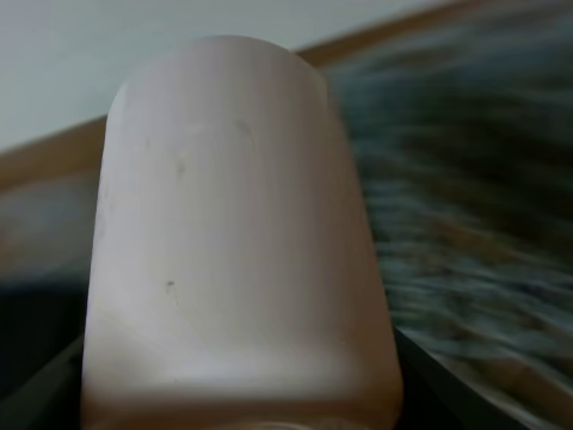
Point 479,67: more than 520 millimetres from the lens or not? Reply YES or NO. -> NO
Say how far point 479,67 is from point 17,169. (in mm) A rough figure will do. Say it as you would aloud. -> Eight hundred forty-two millimetres
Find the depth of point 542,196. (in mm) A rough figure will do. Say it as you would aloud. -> Three hundred fifty-two millimetres
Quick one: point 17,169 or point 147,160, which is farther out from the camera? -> Point 17,169
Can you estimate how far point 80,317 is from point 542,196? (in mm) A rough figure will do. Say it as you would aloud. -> Five hundred fifty-six millimetres
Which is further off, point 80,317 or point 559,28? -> Point 80,317
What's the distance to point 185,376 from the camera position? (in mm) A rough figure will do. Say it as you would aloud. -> Sixty-two millimetres
